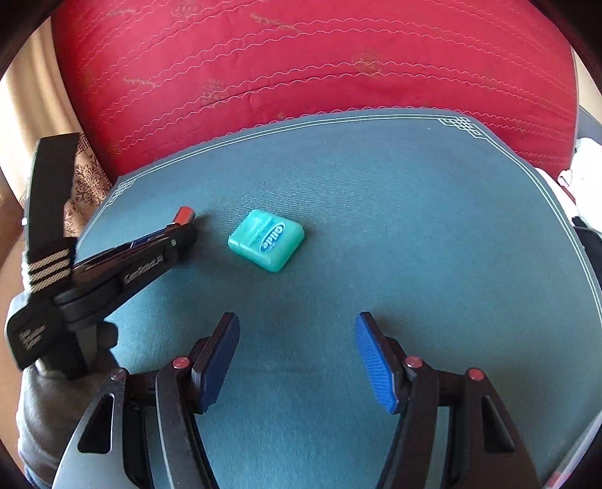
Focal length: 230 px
distance camera to the teal plastic floss box at (266, 240):
159 millimetres
lens-to-point at (220, 186) distance:
256 millimetres
the teal plastic floss box at (266, 240) / the point at (199, 336) distance:
83 millimetres
camera-to-point at (199, 336) distance:
146 millimetres
the point at (274, 295) depth:
154 millimetres
